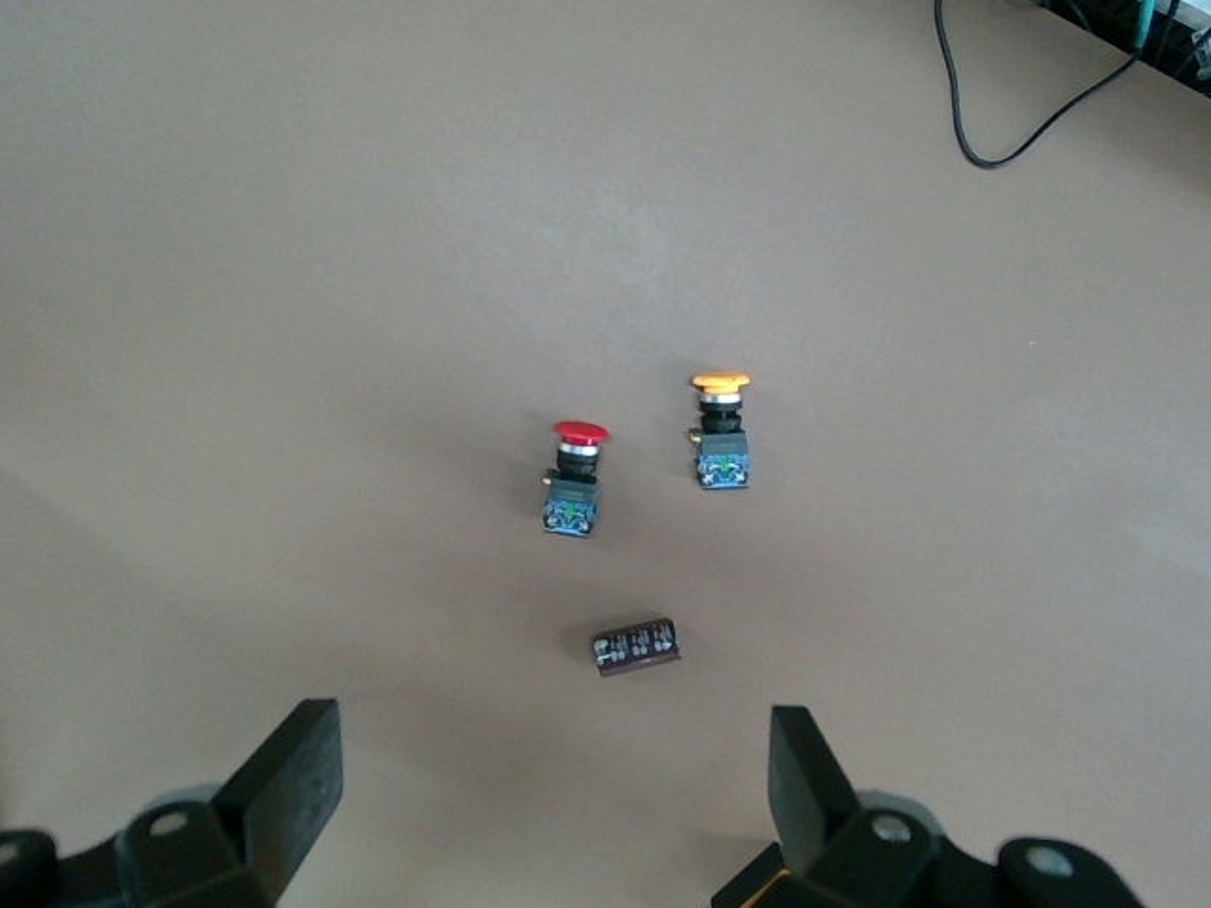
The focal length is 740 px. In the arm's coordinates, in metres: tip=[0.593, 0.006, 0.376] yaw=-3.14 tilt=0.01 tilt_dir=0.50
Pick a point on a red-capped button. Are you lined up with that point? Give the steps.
Red-capped button: pixel (574, 434)
Going straight down, the gripper lands at: (595, 479)
Gap right in the image ≈ -0.014 m
Gap up in the image ≈ 0.033 m
Image right, in the arm's axes = (cos(yaw), sin(yaw)) = (cos(-3.14), sin(-3.14)) = (-1.000, -0.002)
Image up, in the arm's axes = (-sin(yaw), cos(yaw)) = (0.002, -1.000)
Move = gap right × image right + gap up × image up = -0.014 × (-1.000, -0.002) + 0.033 × (0.002, -1.000) = (0.014, -0.033) m
New position = tip + move = (0.593, 0.006) + (0.014, -0.033) = (0.607, -0.027) m
Length of the move = √(0.014² + (-0.033)²) = 0.036 m
Lined up (within 0.02 m)? 0.036 ≥ 0.02, so no
